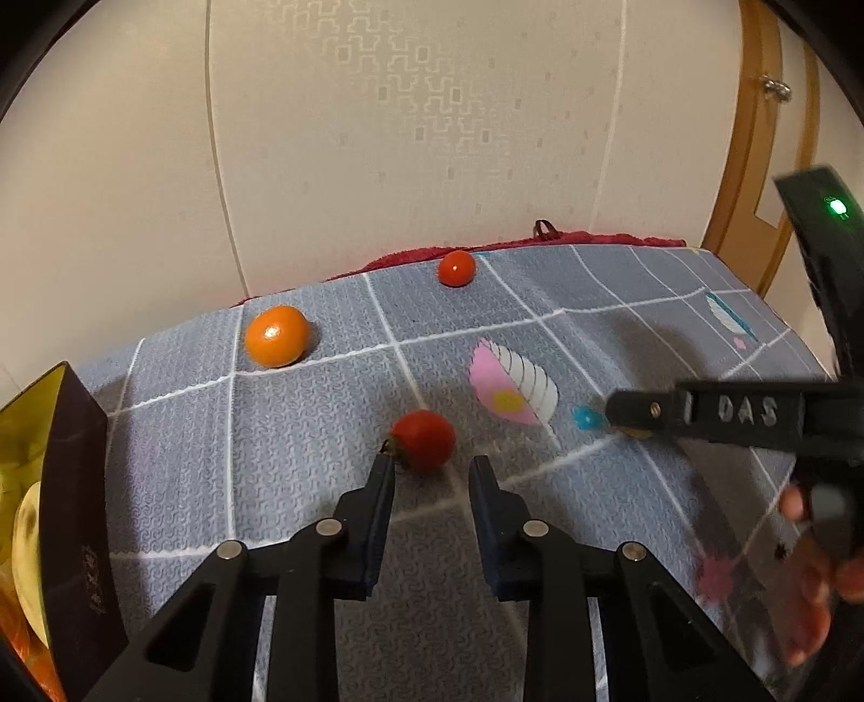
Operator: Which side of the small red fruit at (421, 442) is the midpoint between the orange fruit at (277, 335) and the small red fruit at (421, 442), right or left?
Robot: left
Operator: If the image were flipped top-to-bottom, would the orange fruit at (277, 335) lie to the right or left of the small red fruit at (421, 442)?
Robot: left
